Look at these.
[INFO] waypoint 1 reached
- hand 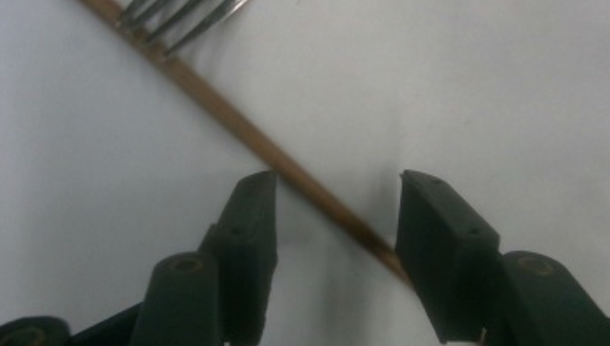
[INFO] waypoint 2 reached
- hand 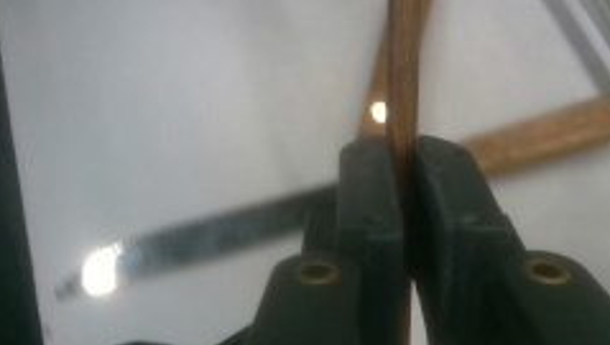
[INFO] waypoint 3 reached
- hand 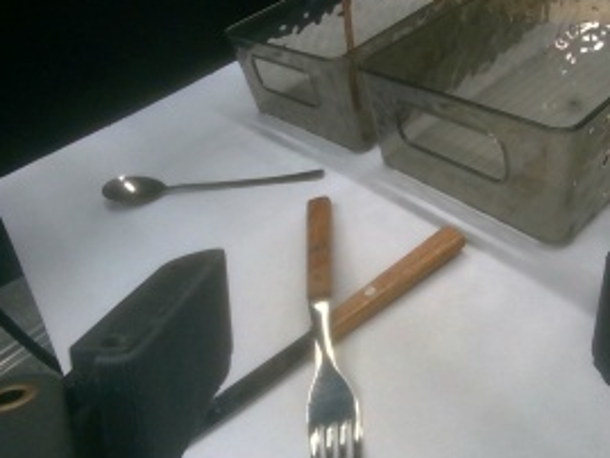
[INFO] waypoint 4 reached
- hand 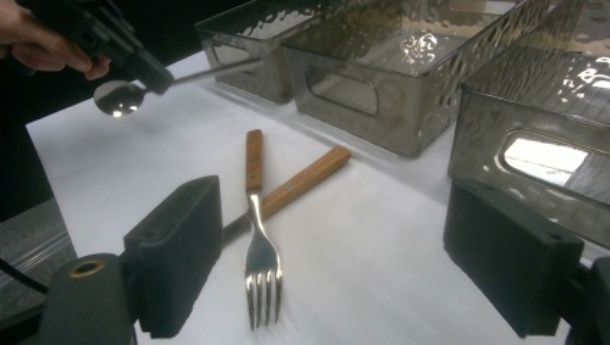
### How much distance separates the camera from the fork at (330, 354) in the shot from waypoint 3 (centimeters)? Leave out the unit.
24.8

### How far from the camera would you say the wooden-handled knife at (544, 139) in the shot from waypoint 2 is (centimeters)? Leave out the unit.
18.3

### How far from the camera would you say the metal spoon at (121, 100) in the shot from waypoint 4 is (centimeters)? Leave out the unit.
31.7

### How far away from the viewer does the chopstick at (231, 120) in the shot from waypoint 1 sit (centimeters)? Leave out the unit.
10.7

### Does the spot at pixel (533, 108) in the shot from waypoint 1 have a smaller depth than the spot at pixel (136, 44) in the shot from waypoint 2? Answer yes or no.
yes

